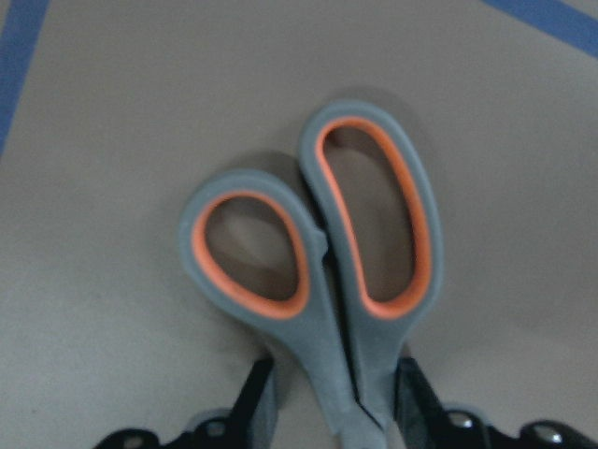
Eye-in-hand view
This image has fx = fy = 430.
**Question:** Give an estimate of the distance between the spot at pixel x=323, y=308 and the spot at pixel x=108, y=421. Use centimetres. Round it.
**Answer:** 8 cm.

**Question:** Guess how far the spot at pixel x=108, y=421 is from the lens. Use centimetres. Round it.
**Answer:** 15 cm.

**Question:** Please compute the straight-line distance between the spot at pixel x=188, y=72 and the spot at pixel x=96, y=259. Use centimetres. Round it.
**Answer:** 7 cm.

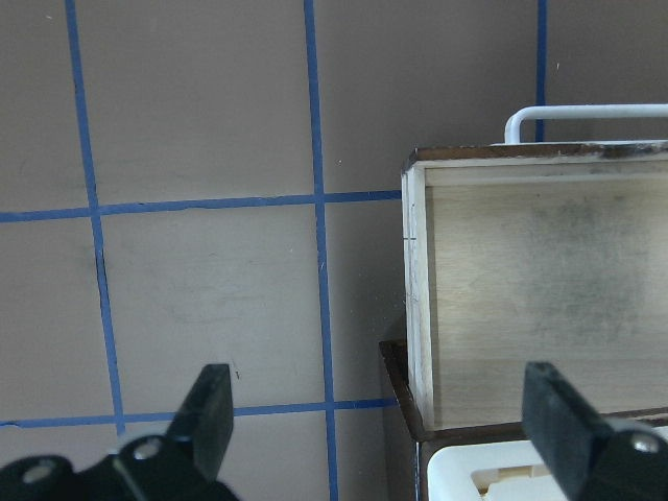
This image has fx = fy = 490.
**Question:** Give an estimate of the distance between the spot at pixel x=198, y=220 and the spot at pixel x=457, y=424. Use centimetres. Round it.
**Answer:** 33 cm.

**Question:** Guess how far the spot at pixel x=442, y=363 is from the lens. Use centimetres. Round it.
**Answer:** 42 cm.

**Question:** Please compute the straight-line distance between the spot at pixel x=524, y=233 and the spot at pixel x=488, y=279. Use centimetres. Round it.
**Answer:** 5 cm.

